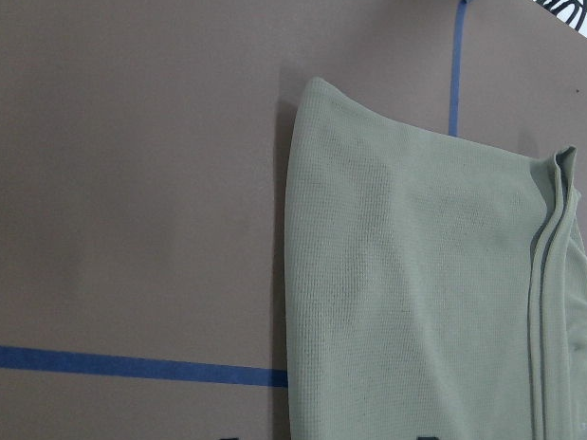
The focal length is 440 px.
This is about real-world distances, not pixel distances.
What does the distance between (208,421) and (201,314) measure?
59 mm

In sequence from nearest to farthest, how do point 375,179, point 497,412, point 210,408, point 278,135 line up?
point 210,408
point 278,135
point 375,179
point 497,412

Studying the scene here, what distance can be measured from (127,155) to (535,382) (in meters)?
0.367

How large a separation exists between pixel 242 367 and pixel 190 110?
0.158m

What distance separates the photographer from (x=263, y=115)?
0.294 metres

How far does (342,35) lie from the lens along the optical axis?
1.104 feet

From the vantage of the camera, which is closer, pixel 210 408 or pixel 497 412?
pixel 210 408

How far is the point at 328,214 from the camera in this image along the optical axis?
0.989ft

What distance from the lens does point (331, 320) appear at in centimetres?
28.8

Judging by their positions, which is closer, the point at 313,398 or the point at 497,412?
the point at 313,398

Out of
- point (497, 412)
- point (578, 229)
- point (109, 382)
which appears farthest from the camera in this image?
point (578, 229)

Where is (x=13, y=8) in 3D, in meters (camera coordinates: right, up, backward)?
(-0.148, 0.113, -0.234)

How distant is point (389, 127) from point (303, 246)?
0.124m

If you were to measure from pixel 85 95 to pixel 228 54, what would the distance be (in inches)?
3.67

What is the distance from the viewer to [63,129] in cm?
23.6

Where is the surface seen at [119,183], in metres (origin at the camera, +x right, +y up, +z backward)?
(-0.096, 0.020, -0.245)

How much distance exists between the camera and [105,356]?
229 mm

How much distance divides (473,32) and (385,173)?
191 millimetres

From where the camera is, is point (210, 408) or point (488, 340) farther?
point (488, 340)

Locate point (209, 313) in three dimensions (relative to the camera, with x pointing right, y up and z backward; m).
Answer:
(-0.049, -0.054, -0.257)

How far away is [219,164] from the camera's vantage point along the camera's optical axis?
27.4cm

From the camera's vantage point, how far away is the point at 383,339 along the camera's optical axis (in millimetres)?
305

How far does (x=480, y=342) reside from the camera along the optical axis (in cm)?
35.1
